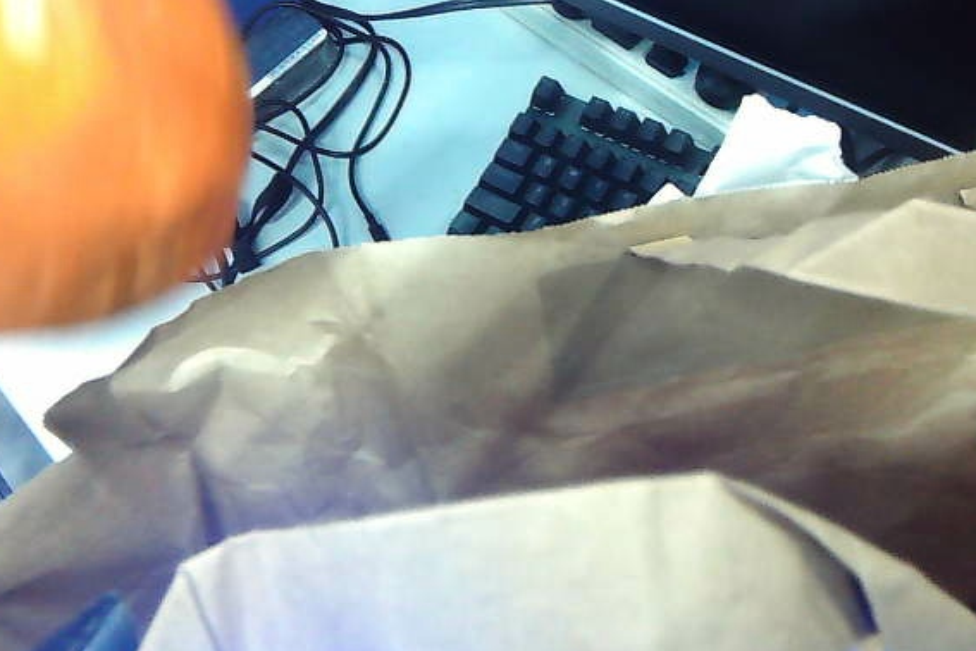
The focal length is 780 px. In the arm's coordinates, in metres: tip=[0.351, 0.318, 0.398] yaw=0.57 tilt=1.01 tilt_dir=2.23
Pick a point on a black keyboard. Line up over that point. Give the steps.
Black keyboard: at (574, 157)
Where the gripper would land: (435, 601)
Gap right in the image: about 0.000 m
Gap up in the image: about 0.295 m
Image right, in the arm's axes = (cos(yaw), sin(yaw)) = (cos(0.57), sin(0.57)) = (0.842, 0.540)
Image up, in the arm's axes = (-sin(yaw), cos(yaw)) = (-0.540, 0.842)
Move = gap right * image right + gap up * image up = 0.000 * (0.842, 0.540) + 0.295 * (-0.540, 0.842) = (-0.159, 0.248) m
Target = tip + move = (0.351, 0.318) + (-0.159, 0.248) = (0.192, 0.566) m
Distance to move = sqrt((-0.159)^2 + 0.248^2) = 0.295 m
Lined up before the move (within 0.02 m)? 0.295 >= 0.02, so no
